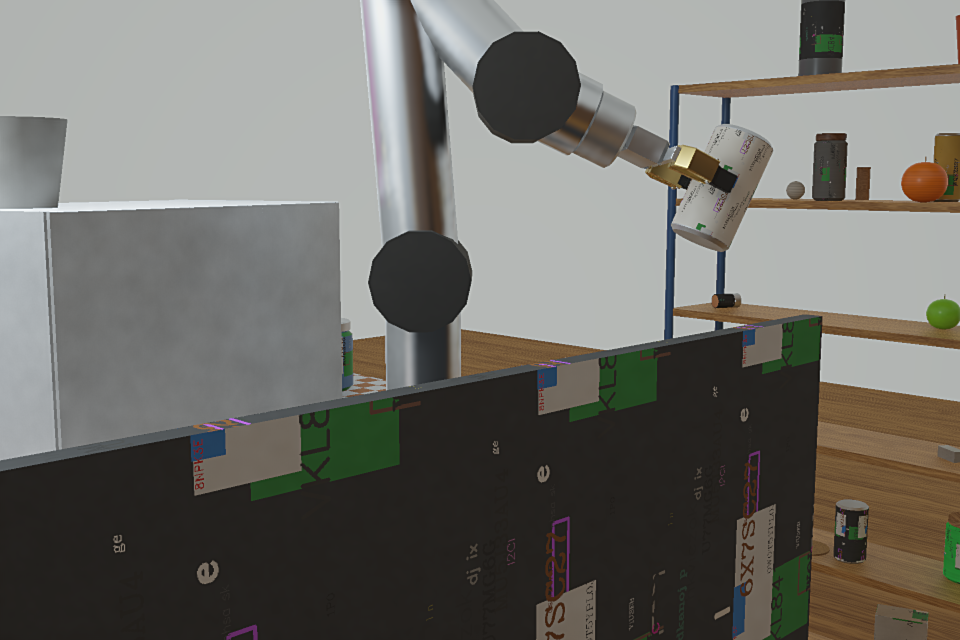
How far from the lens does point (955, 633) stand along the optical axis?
251.3 cm

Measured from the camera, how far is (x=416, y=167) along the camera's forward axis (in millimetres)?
1081

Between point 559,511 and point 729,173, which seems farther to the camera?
point 729,173

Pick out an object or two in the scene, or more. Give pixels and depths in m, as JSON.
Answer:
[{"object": "can", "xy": [714, 206], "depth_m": 1.091}]

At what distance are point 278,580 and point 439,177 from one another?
563mm

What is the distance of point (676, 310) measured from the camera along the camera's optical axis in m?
2.430

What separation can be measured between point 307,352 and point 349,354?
0.280 m

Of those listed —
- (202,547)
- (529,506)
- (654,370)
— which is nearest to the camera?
(202,547)

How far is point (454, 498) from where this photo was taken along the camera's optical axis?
72.2 cm

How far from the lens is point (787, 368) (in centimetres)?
103.3

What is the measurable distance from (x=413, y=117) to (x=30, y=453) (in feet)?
1.583

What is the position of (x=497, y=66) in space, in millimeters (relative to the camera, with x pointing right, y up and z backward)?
(17, 247, -1029)

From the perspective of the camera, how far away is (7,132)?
93.4cm

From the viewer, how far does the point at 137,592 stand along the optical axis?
0.559 meters

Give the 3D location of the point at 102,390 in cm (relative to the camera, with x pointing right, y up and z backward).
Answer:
(-33.2, -6.2, -92.7)

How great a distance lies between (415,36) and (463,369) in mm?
4940

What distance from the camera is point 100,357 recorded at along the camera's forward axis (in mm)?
922
